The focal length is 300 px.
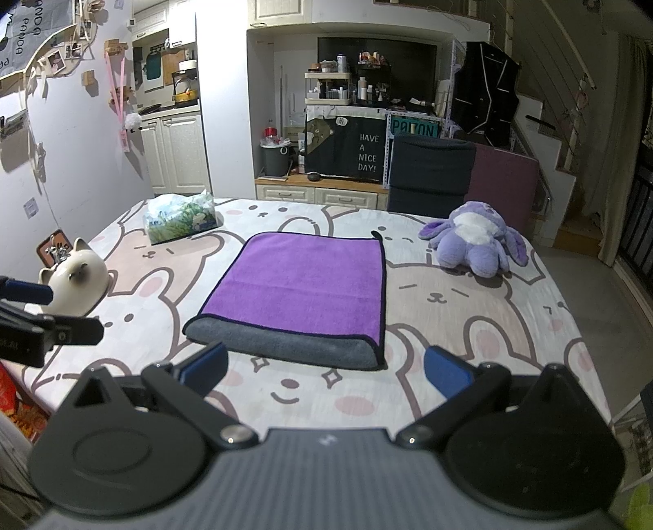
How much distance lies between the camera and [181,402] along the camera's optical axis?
66mm

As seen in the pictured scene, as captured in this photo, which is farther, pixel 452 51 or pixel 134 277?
pixel 452 51

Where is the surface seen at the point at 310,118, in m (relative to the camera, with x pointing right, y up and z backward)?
(-0.140, 1.187, -2.065)

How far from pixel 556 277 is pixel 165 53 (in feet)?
13.143

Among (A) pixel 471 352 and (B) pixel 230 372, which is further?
(A) pixel 471 352

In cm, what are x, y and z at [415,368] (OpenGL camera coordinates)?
(12.2, -13.0, -40.2)

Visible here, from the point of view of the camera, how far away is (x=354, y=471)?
0.046 meters

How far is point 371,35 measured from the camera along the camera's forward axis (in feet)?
5.991

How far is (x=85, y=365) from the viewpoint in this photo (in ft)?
1.192

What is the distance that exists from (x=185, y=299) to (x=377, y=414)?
1.238 feet

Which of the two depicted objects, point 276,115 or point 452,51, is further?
point 276,115

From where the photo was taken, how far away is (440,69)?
1848mm

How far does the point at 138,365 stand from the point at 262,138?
91.01 inches

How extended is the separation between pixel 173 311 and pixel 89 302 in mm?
201

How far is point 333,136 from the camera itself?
2.120m

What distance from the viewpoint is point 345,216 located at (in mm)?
750

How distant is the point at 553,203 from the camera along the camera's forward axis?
1.907m

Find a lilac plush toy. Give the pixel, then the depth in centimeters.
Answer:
(476, 239), 55.8 centimeters
